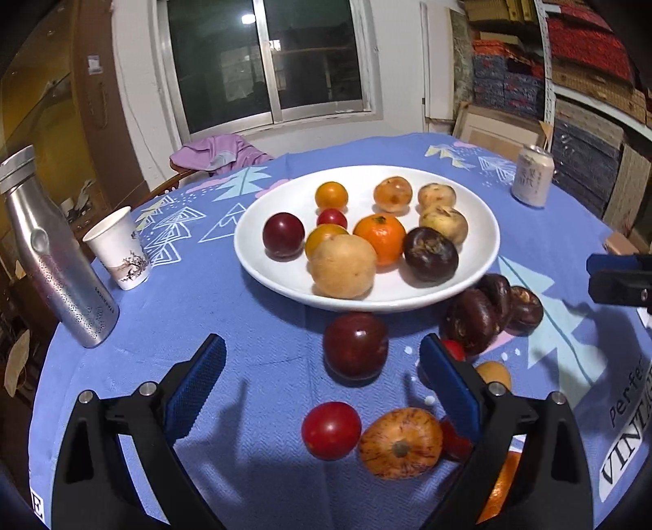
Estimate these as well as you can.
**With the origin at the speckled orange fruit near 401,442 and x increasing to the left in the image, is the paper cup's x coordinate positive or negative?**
positive

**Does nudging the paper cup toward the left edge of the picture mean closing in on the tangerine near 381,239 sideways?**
no

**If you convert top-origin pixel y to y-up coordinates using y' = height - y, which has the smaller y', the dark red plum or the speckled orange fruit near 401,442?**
the speckled orange fruit

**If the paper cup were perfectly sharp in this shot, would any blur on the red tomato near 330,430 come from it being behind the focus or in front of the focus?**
in front of the focus

